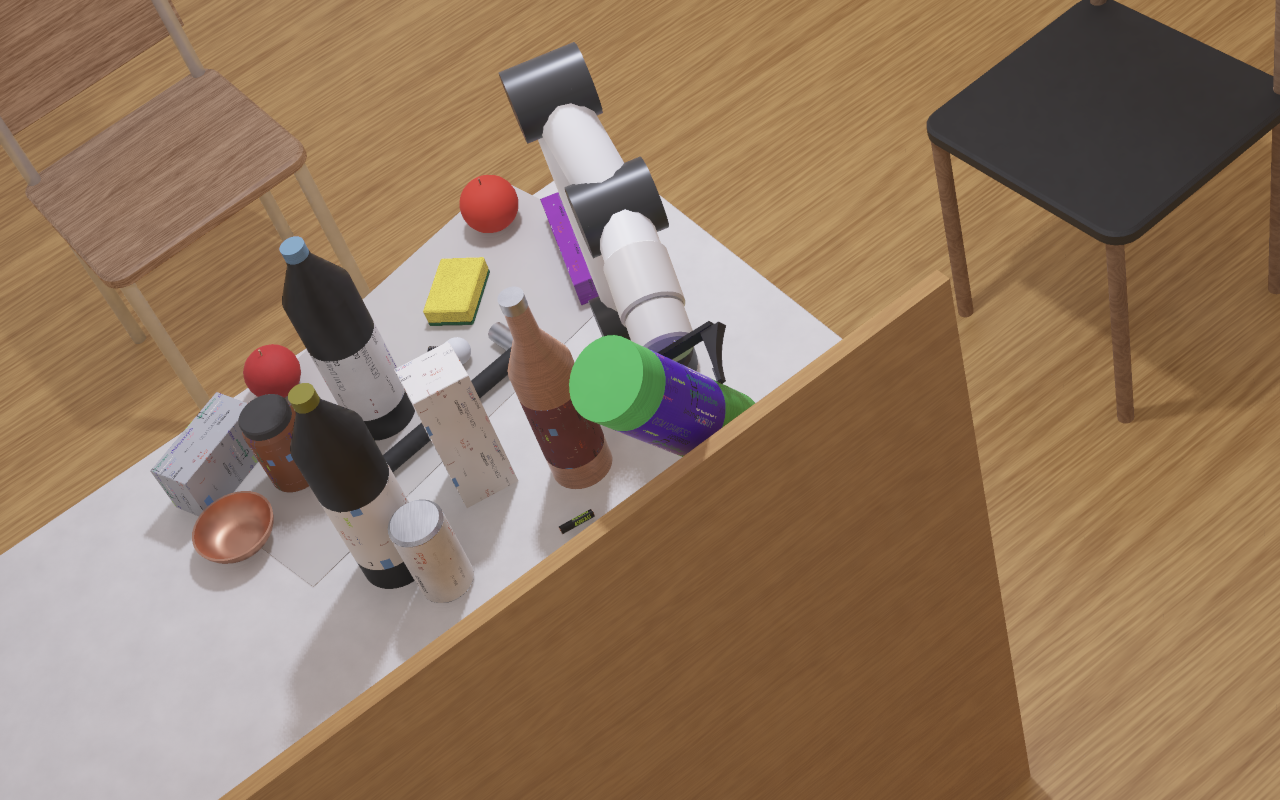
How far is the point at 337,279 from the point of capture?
2.144 m

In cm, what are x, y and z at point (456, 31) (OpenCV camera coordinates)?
(-42.9, -86.1, 424.7)

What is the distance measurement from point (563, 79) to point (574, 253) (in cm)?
42.1

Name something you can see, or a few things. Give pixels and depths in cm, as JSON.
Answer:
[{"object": "can", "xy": [431, 551], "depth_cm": 204.3}, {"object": "bowl", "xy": [233, 527], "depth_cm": 226.8}]

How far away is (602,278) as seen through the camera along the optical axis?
214.0cm

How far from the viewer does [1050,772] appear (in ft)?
8.854

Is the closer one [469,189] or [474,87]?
[469,189]

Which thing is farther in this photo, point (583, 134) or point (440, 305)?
point (440, 305)

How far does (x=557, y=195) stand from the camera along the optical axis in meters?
2.468

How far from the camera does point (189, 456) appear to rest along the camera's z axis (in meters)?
2.261

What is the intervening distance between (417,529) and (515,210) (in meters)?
0.605

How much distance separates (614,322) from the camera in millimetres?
2159

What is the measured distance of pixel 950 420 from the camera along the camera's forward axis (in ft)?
6.728

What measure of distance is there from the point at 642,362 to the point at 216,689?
0.717 m

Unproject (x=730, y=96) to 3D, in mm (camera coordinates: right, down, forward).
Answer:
(192, -645, 3862)

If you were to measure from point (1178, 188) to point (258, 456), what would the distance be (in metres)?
1.443

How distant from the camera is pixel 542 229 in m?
2.491

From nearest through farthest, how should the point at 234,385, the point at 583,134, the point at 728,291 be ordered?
the point at 583,134, the point at 728,291, the point at 234,385
